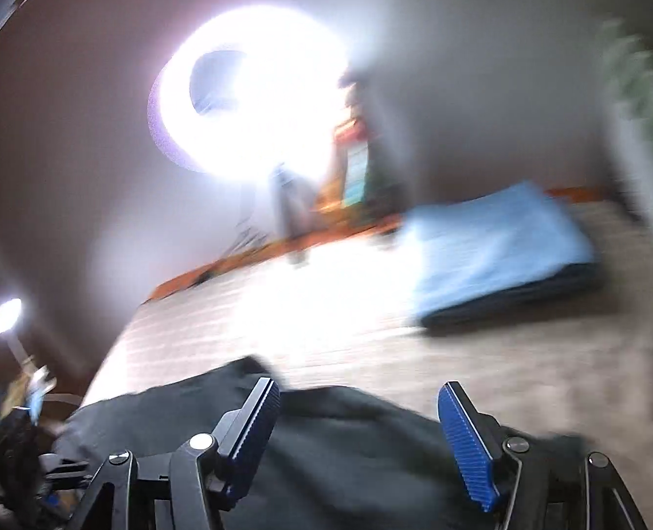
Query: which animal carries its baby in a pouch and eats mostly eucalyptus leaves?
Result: that's the koala.
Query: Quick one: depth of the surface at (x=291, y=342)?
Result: Around 15.2 in
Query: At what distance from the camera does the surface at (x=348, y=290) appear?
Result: Around 17.1 in
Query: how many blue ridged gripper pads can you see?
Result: there are two blue ridged gripper pads.
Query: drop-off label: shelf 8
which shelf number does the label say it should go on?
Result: the label says shelf 8.
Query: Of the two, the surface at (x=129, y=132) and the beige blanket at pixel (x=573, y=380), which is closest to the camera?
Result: The beige blanket at pixel (x=573, y=380)
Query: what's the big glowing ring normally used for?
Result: it's normally used for giving off light.
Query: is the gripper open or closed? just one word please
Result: open
